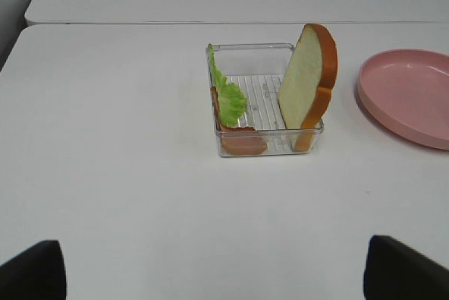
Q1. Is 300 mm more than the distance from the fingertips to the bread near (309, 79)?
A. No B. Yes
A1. A

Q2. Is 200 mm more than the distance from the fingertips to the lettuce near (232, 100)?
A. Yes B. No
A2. B

